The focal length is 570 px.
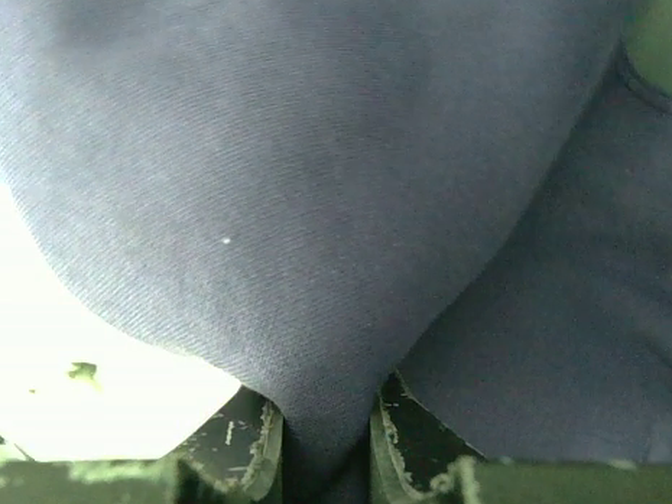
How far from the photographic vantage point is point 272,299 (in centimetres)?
10.5

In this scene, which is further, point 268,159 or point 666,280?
point 666,280

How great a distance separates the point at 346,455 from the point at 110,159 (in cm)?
7.6

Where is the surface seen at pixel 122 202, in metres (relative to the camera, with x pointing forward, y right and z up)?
(0.114, -0.043, 0.010)

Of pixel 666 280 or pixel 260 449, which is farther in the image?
pixel 666 280

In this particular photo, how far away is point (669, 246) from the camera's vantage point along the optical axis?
0.780ft

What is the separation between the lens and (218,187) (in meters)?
0.113

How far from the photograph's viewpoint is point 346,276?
0.110 metres

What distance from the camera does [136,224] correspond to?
0.369ft

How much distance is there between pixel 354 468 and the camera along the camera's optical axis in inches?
3.95

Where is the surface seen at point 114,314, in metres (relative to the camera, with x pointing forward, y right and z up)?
(0.112, -0.044, -0.012)

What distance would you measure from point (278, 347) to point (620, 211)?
0.664ft

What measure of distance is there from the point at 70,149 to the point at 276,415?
0.072m

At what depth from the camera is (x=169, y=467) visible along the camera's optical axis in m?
0.034

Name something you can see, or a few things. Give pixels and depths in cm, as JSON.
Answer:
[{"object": "cloth", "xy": [278, 152], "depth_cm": 11.6}]

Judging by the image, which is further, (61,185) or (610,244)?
(610,244)

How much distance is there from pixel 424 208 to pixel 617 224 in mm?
157

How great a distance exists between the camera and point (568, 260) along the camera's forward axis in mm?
244
